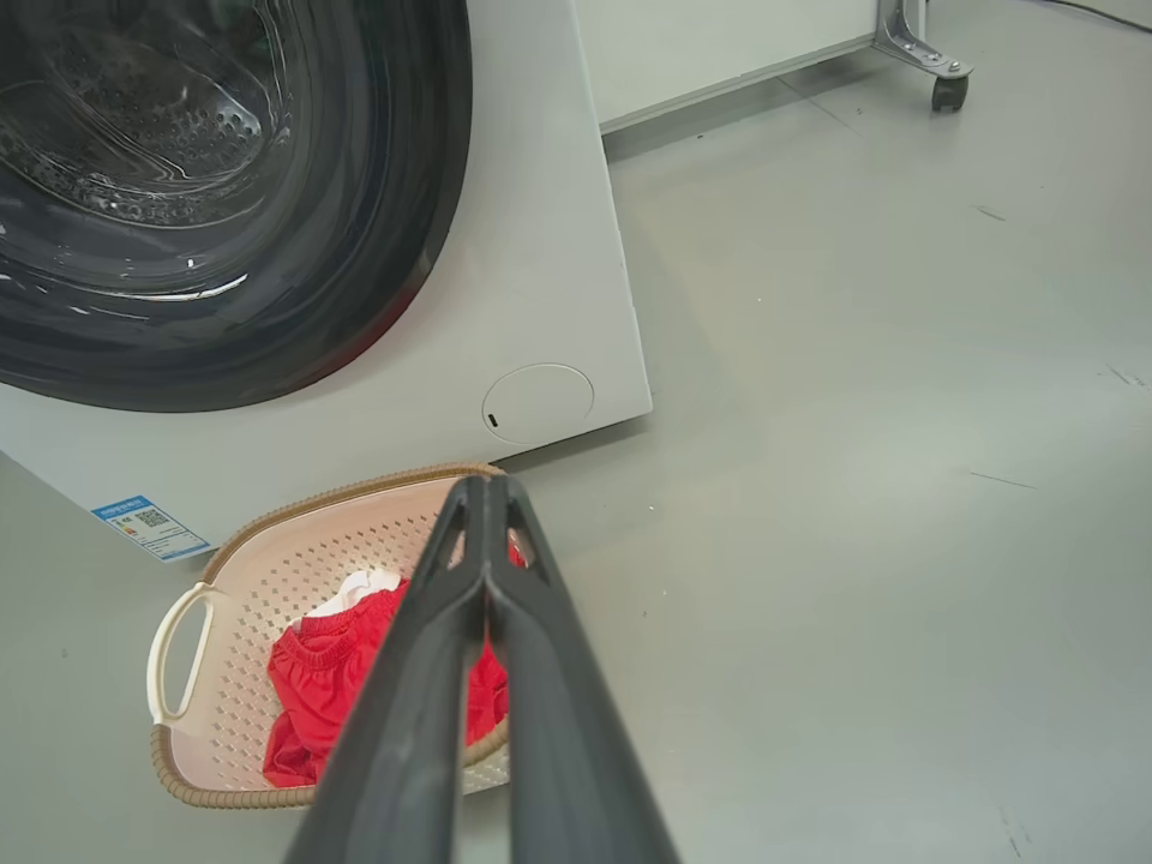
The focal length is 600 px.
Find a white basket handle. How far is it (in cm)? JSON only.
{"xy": [203, 592], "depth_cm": 49.2}
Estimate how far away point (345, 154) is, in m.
0.40
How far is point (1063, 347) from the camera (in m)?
0.56
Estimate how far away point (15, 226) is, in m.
0.43
